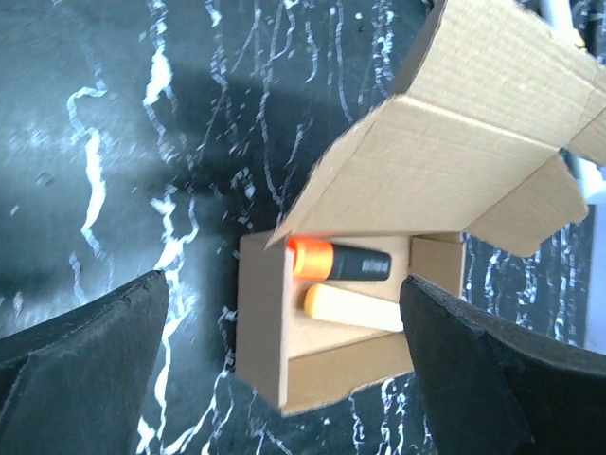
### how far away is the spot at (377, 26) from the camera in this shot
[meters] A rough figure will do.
about 0.32 meters

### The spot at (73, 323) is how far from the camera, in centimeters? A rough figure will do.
about 9 centimeters

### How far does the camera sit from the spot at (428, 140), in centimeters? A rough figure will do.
about 21 centimeters

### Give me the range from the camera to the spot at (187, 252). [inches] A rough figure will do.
about 9 inches

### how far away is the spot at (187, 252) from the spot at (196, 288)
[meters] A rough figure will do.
about 0.02 meters

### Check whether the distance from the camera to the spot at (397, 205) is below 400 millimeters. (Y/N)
Y

